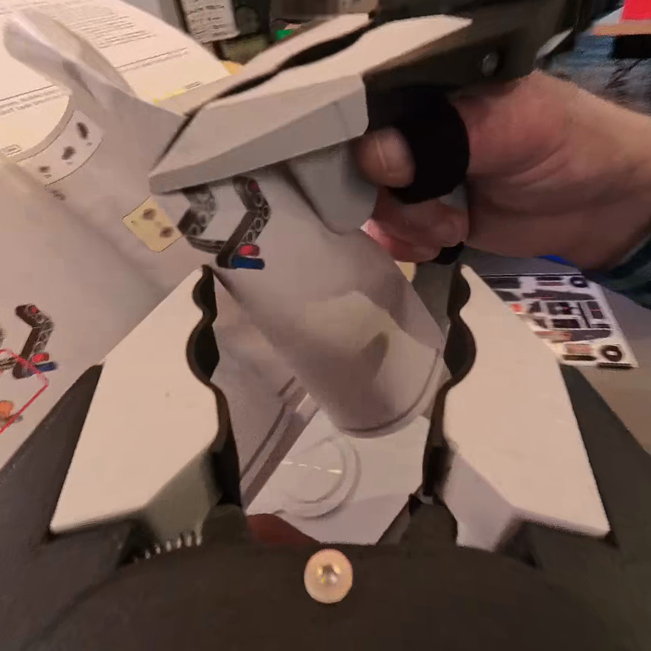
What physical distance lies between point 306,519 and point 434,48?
352 mm

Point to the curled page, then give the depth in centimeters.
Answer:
(319,324), 14.5 centimeters

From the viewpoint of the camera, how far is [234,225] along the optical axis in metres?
0.12

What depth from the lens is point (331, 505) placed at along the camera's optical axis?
0.35m

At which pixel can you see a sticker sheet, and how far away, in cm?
(565, 319), 46.4 cm

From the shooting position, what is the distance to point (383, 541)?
333 mm

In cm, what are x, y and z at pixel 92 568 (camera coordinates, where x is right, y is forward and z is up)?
(-3.2, 5.6, -3.3)

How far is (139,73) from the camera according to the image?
262 millimetres

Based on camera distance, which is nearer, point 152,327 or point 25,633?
point 25,633

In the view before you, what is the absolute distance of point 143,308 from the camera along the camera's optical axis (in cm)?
19.2

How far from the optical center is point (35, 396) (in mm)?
171

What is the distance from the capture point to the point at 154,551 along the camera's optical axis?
0.217 feet

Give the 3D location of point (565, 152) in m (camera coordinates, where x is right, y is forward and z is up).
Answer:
(0.091, 0.142, 0.066)

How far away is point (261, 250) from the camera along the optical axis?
0.13m

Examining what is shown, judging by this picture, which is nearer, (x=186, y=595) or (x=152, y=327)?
(x=186, y=595)

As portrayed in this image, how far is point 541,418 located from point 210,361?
8.0 cm

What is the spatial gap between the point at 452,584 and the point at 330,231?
11.1 cm

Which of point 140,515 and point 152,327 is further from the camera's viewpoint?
point 152,327

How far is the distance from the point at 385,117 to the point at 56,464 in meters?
0.11
